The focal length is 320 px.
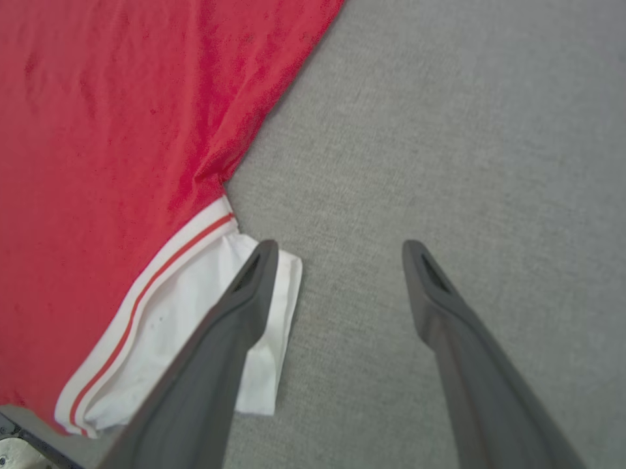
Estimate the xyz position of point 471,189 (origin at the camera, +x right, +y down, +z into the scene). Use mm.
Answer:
(90, -26, 175)

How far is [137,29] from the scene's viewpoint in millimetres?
238

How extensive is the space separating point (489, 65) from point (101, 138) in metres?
0.26

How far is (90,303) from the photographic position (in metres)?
0.19

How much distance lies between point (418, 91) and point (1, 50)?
326 millimetres

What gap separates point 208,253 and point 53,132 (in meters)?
0.15

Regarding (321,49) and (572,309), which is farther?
(321,49)

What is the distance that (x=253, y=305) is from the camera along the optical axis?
0.268ft

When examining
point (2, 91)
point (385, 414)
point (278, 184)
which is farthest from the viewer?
point (2, 91)

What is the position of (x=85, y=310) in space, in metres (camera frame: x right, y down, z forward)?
(-0.130, 0.043, 0.187)

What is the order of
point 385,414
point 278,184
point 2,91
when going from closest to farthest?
point 385,414
point 278,184
point 2,91

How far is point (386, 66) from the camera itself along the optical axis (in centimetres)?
20.5

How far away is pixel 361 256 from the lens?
0.17 m

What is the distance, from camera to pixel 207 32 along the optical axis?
228mm

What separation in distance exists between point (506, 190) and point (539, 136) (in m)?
0.04

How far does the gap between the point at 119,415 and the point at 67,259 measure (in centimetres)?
9.5

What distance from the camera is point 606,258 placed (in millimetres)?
158

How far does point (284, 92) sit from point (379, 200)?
0.312ft

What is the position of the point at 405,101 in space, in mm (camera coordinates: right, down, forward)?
(58, -84, 196)

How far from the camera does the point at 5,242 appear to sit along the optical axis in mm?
205

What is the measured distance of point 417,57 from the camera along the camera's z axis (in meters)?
0.21

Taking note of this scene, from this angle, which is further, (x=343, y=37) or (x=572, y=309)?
(x=343, y=37)

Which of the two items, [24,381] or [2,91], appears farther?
[2,91]
